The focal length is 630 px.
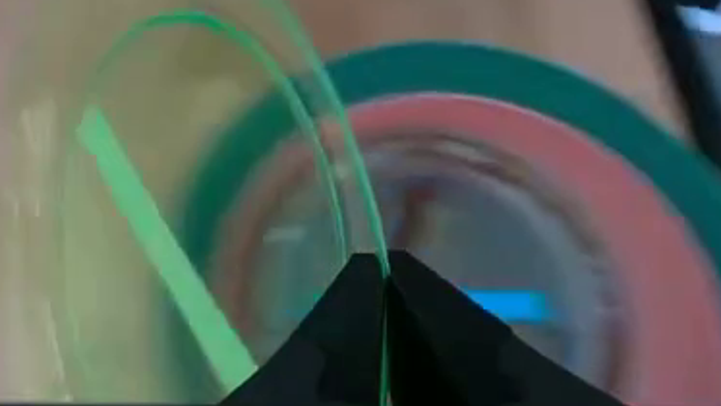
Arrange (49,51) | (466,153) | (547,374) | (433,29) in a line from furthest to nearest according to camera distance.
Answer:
(433,29) > (49,51) > (466,153) > (547,374)

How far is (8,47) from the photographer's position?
1.084ft

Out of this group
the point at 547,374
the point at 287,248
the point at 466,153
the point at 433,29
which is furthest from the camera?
the point at 433,29

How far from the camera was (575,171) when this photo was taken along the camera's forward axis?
0.957 ft

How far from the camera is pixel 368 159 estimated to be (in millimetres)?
282

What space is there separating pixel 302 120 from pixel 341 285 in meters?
0.196

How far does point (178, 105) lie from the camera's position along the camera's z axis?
1.069 feet

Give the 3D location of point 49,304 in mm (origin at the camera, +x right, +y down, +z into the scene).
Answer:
(-136, 44, 267)

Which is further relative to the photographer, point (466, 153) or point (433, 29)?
point (433, 29)

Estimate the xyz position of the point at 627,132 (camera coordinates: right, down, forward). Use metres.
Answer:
(0.129, -0.035, 0.311)

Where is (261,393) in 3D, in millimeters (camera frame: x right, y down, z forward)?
(-10, 18, 60)

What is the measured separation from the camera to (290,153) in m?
0.274

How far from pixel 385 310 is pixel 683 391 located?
0.681 feet

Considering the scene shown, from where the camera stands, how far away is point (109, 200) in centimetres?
29.5

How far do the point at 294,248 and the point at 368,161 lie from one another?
53 mm

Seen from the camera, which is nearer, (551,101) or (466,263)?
(466,263)

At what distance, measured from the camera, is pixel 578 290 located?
27.6cm

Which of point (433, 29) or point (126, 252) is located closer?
point (126, 252)

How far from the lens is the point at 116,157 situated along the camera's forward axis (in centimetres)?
30.6

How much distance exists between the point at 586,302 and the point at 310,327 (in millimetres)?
224

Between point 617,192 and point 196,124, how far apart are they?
206 millimetres

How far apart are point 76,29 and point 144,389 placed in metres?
0.208

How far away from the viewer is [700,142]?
1.168 feet
